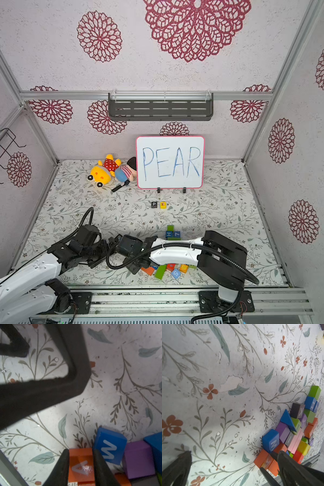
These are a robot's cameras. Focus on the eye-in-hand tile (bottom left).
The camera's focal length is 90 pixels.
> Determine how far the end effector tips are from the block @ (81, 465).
14 millimeters
